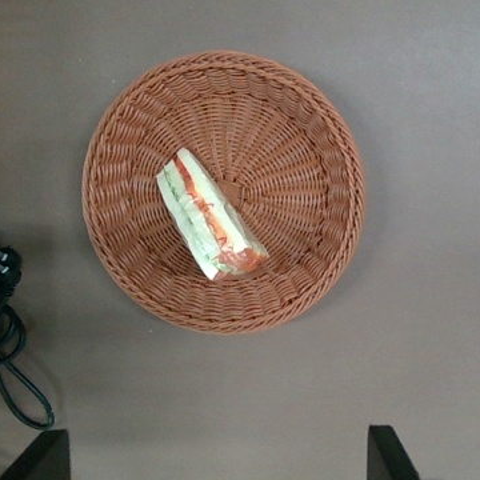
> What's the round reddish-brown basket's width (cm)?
about 29.4 cm
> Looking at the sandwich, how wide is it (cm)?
about 5.6 cm
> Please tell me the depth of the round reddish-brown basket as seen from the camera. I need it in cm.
about 54.7 cm
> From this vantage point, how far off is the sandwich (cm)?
about 50.5 cm
